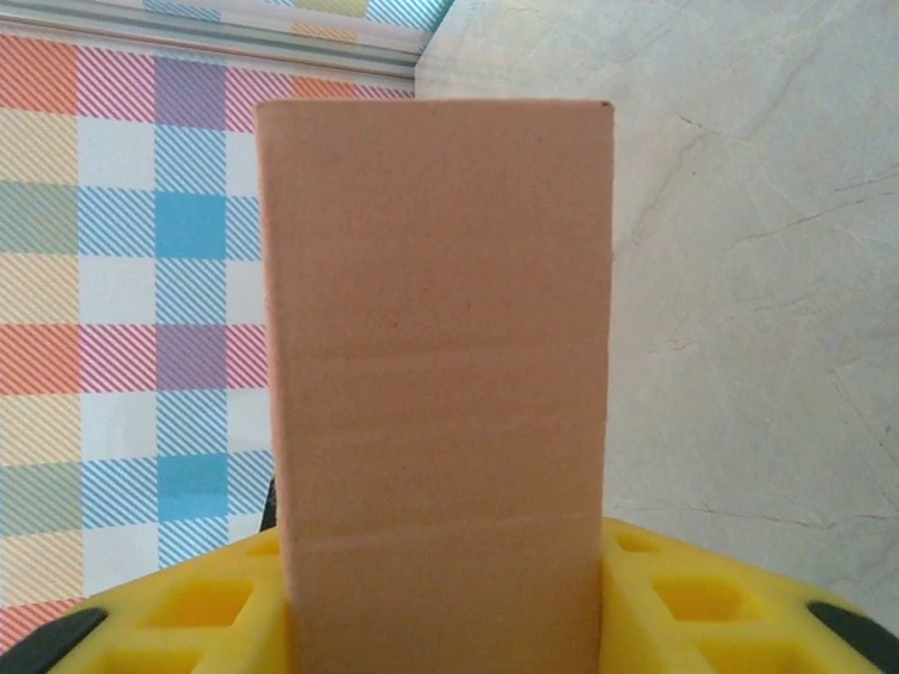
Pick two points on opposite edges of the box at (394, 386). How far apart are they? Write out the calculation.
Physical size ~ 4.2 cm
Endpoints: (270, 386), (607, 386)
Size in the image = 607 - 270 = 337 px
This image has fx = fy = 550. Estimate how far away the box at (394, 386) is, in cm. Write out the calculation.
Distance from the camera = focal length * physical size / size in the image = 550 * 4.2 / 337 = 6.9 cm
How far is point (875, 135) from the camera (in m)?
0.191
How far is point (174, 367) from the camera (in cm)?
72.1
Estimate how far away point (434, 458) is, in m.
0.068
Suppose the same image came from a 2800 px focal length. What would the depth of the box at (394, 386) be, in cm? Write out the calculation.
Distance from the camera = focal length * physical size / size in the image = 2800 * 4.2 / 337 = 34.9 cm
